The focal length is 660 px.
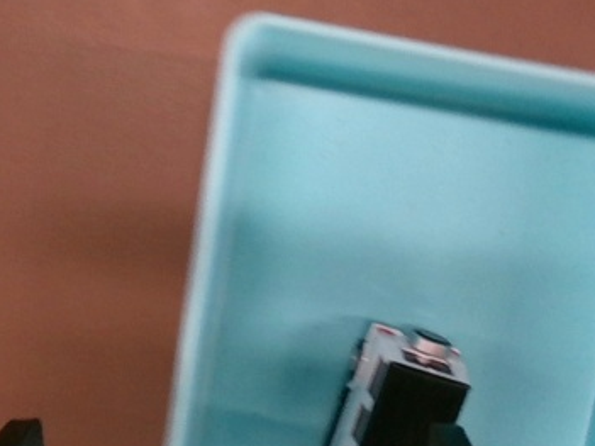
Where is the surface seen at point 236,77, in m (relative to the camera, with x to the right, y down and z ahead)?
(-0.024, -0.057, 0.255)

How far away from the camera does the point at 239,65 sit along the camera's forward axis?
0.255m

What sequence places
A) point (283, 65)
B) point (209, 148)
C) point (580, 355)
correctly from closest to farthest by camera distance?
point (283, 65)
point (209, 148)
point (580, 355)

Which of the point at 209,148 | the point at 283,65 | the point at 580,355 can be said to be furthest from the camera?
the point at 580,355

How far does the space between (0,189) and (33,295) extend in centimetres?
5.9

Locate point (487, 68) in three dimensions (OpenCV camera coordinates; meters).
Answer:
(0.074, -0.060, 0.255)

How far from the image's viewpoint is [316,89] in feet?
1.123

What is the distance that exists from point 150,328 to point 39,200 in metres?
0.090

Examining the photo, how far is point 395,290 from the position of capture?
36.2cm

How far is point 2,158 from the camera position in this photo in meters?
0.338

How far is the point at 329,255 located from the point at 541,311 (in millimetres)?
124

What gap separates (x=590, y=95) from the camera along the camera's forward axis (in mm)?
277

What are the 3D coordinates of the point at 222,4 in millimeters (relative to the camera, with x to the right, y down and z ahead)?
(-39, -113, 335)

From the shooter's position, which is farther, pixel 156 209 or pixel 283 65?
pixel 156 209

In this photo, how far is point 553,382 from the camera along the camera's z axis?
37.7cm

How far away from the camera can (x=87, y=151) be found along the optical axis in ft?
1.118

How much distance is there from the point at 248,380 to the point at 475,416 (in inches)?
5.14

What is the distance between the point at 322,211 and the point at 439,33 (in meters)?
0.113

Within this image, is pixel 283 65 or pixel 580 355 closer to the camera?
pixel 283 65

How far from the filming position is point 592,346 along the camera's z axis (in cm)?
37.6

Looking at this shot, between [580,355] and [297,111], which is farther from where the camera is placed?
[580,355]

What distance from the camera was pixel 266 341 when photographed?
362 millimetres

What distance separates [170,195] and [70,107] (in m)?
0.069
